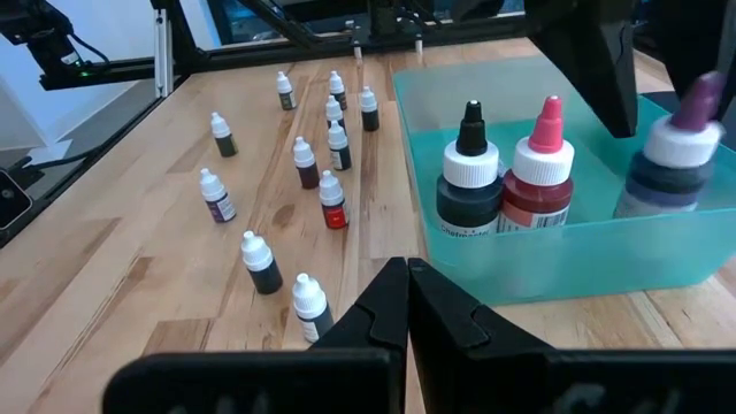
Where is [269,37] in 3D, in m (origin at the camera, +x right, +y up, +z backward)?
(-0.211, 0.348, -0.753)

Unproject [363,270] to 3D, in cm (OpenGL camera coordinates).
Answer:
(-0.7, -4.3, -26.1)

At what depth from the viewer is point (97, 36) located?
2.370 m

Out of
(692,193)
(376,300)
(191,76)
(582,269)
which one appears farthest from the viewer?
(191,76)

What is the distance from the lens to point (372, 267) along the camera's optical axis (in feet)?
0.861

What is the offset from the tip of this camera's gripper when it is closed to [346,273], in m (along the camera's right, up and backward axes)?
(-0.030, -0.026, -0.152)

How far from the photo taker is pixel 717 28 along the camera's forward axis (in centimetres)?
17.9

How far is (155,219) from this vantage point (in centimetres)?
33.3

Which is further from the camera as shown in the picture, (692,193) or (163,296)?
(163,296)

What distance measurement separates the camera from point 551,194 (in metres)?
0.182

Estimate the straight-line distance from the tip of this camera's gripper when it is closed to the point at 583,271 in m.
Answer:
0.152

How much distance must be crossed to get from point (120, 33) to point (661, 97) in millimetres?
3102

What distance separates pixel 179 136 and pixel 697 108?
49.6 centimetres

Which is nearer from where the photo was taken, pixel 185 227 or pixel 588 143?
pixel 185 227

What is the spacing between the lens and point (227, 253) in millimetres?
288

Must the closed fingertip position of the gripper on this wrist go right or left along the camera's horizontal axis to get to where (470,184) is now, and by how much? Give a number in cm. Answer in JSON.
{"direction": "right", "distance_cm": 3.8}

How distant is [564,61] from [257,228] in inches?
9.64

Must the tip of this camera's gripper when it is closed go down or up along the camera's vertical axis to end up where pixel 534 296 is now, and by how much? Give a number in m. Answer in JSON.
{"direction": "down", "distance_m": 0.033}

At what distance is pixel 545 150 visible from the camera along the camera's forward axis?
176 millimetres

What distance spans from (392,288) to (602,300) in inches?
7.67

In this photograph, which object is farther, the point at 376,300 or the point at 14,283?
the point at 14,283

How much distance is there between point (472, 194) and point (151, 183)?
34.0 cm

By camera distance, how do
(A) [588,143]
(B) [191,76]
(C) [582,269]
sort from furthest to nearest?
(B) [191,76]
(A) [588,143]
(C) [582,269]

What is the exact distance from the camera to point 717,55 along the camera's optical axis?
0.593 feet

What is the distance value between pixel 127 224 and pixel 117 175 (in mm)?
106

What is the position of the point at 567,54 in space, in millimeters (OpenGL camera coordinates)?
(98, 78, -188)

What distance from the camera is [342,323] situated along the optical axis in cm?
6.7
